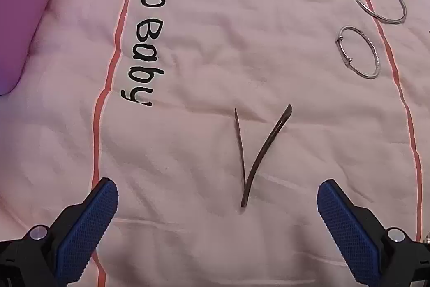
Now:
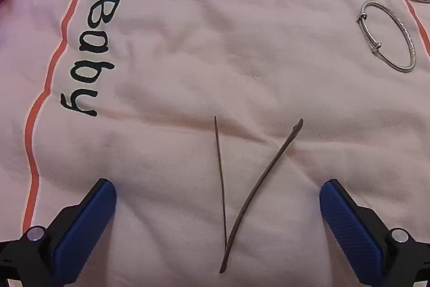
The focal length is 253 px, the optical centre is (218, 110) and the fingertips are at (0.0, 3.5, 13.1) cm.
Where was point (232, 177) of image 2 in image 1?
[248, 145]
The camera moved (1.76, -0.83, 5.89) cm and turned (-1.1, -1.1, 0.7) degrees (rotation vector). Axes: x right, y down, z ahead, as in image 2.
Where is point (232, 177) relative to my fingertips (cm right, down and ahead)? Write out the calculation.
In image 1: (248, 145)
Lens distortion: small
Corrected for the turn = (248, 145) rotated by (1.1, 1.1, -0.7) degrees = (253, 140)
Shift in y = 140 - 177 = -37 px
Pixels from centre = 140 - 110 = 30 px
Depth = (focal length × move down - pixels from centre × move ahead) / shift = (253 × (-0.83) - 30 × 5.89) / (-37) = (-209.99 - 176.7) / (-37) = -386.69 / (-37) = 10.5 cm
Right of the camera = (x - centre x) × depth / focal length = (232 - 218) × 10.5 / 253 = 0.6 cm
Down from the camera = (y - centre y) × depth / focal length = (177 - 110) × 10.5 / 253 = 2.8 cm
From the fingertips = (right, down, depth) - fingertips = (0.6, 2.8, 10.5) - (0.0, 3.5, 13.1) = (0.6, -0.7, -2.6) cm
Between the fingers? maybe
